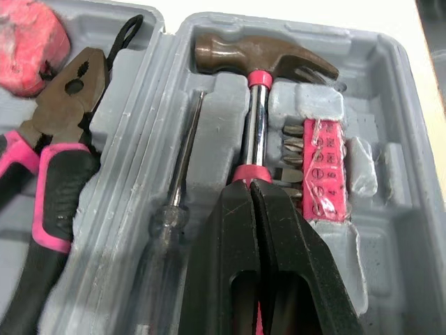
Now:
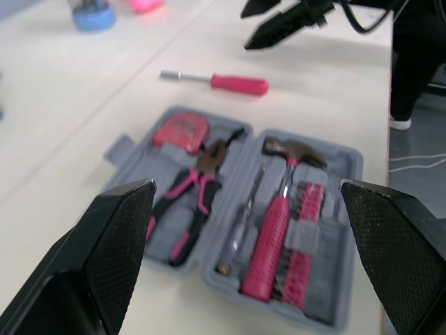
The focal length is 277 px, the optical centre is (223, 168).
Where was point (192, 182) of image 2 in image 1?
[18, 167]
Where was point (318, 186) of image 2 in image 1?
[331, 125]
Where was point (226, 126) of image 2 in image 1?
[103, 19]
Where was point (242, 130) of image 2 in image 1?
[138, 22]
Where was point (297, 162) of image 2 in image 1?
[272, 79]
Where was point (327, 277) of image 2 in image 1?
out of view
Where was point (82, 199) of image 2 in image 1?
out of view
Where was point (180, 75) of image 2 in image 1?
out of view
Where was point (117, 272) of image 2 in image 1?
on the gripper
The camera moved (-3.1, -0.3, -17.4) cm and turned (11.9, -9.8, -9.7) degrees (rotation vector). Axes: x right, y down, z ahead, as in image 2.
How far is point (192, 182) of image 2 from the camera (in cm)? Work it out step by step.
Same point in image 1: (18, 167)
Lens distortion: small
Without the rotation = (18, 167) rotated by (-11.9, 9.8, 9.7) degrees = (80, 194)
Parallax in x = 80 - 192 = -112 px
Pixels from centre = 80 - 223 = -143 px
Depth = (focal length × move right - pixels from centre × move ahead) / parallax = (277 × (-3.1) - (-143) × (-17.4)) / (-112) = (-858.7 - 2488.2) / (-112) = -3346.9 / (-112) = 29.9 cm
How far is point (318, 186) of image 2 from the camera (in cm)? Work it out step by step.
Same point in image 1: (331, 125)
Lens distortion: small
Without the rotation = (331, 125) rotated by (-11.9, 9.8, 9.7) degrees = (391, 206)
Parallax in x = 391 - 318 = 73 px
Pixels from centre = 391 - 223 = 168 px
Depth = (focal length × move right - pixels from centre × move ahead) / parallax = (277 × (-3.1) - 168 × (-17.4)) / 73 = (-858.7 - (-2923.2)) / 73 = 2064.5 / 73 = 28.3 cm
